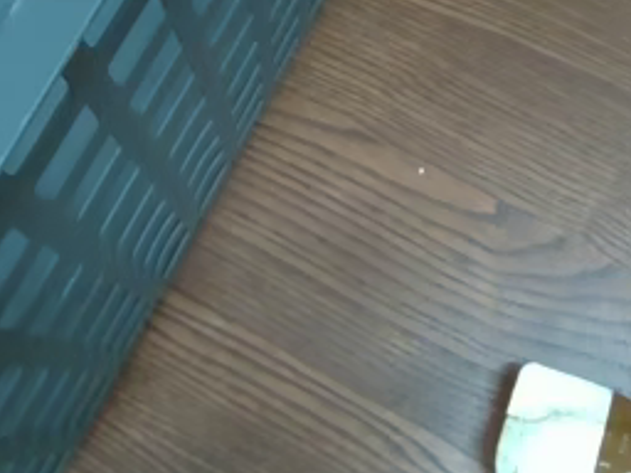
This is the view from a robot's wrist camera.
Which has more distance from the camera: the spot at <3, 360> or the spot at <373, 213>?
It would be the spot at <373, 213>.
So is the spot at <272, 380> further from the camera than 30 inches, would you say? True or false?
False
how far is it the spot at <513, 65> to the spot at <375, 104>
Roughly 3.1 inches.
